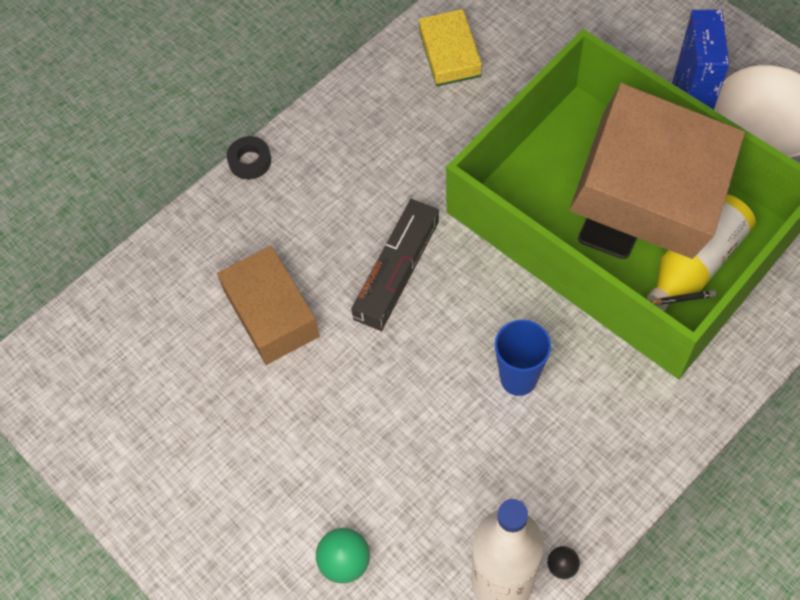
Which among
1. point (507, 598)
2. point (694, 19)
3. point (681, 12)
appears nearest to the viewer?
point (507, 598)

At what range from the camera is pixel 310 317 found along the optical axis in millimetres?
1528

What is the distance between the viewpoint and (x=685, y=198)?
1469 millimetres

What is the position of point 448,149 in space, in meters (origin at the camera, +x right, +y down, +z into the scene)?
(0.071, -0.221, 1.706)

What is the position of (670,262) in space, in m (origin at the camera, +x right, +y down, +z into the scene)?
(0.358, -0.050, 1.538)

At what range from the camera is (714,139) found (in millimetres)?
1506

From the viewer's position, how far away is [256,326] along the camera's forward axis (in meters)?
1.53

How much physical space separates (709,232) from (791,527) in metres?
0.83

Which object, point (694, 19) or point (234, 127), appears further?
point (234, 127)

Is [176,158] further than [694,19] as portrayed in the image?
Yes

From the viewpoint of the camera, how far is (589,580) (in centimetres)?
141.9

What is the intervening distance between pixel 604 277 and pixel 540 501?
0.964 ft

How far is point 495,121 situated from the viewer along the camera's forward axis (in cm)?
158.0

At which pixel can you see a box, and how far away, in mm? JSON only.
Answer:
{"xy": [703, 57], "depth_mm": 1532}

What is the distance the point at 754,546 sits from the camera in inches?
80.33

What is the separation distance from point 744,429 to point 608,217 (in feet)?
2.63

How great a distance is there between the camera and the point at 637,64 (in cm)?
161.1

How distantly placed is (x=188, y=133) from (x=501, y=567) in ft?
4.97
